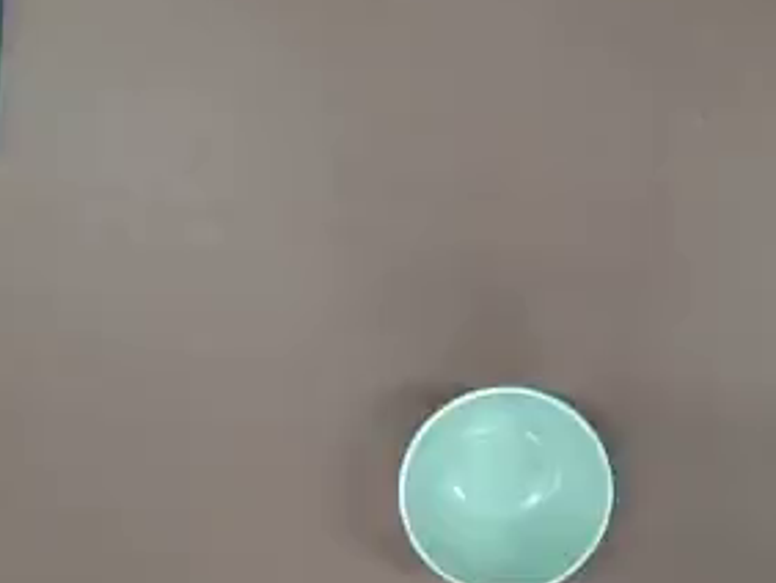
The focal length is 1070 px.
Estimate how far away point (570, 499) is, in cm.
63.0
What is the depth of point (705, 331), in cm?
64.5
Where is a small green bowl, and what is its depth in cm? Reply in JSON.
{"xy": [504, 479], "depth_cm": 64.2}
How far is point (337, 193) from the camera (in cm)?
63.6
